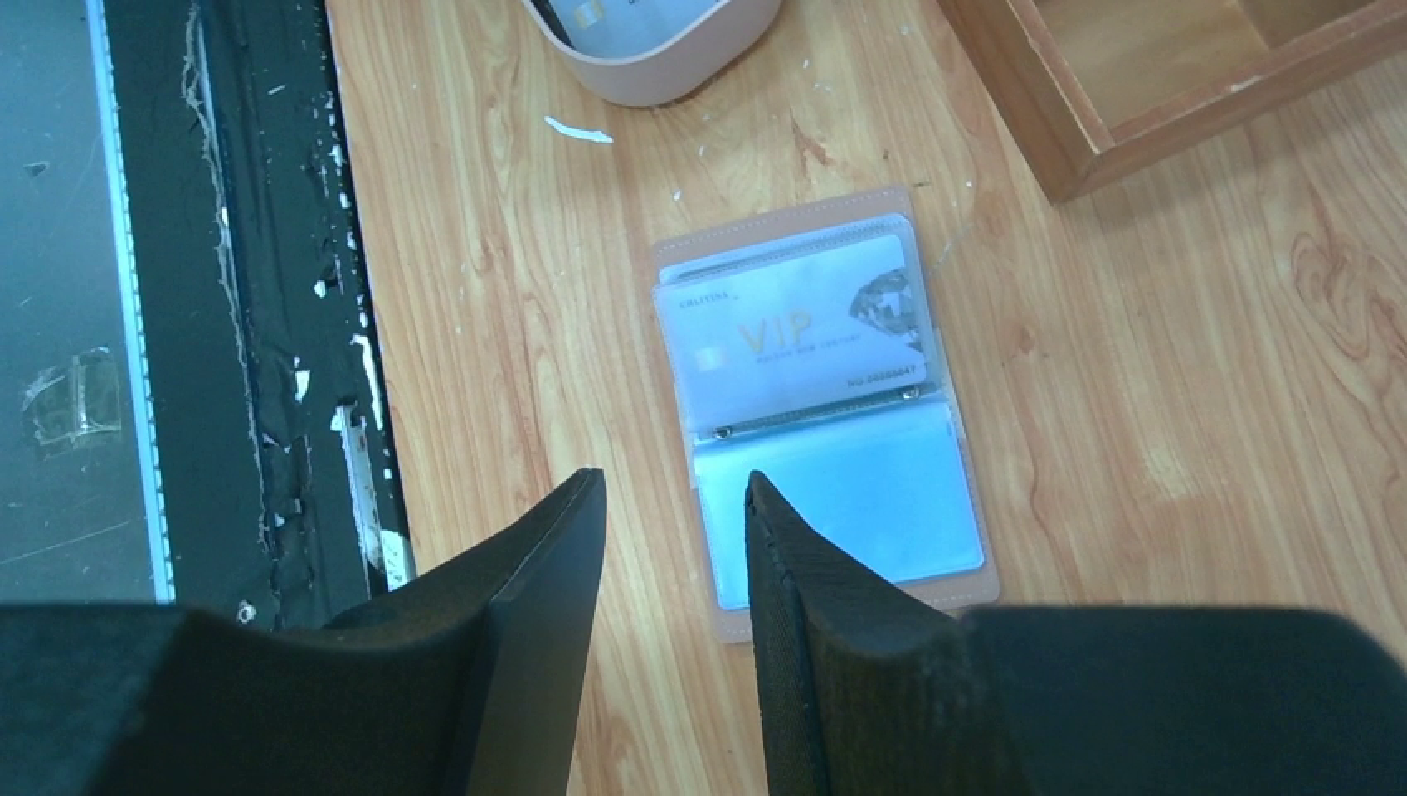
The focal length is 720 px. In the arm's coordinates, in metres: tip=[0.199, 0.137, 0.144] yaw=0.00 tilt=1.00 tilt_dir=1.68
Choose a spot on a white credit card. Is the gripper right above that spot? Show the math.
White credit card: pixel (793, 335)
Going straight down, the gripper lands at: (738, 484)
Error right in the image ~ 0.023 m
Error up in the image ~ 0.054 m
Image right, in the arm's axes = (cos(yaw), sin(yaw)) = (cos(0.00), sin(0.00)) = (1.000, 0.000)
Image up, in the arm's axes = (-sin(yaw), cos(yaw)) = (0.000, 1.000)
Move = error right * image right + error up * image up = 0.023 * (1.000, 0.000) + 0.054 * (0.000, 1.000) = (0.023, 0.054) m
Target = tip + move = (0.199, 0.137) + (0.023, 0.054) = (0.222, 0.191) m
Length of the move = sqrt(0.023**2 + 0.054**2) = 0.059 m
Lined up (within 0.02 m)? 0.059 >= 0.02, so no
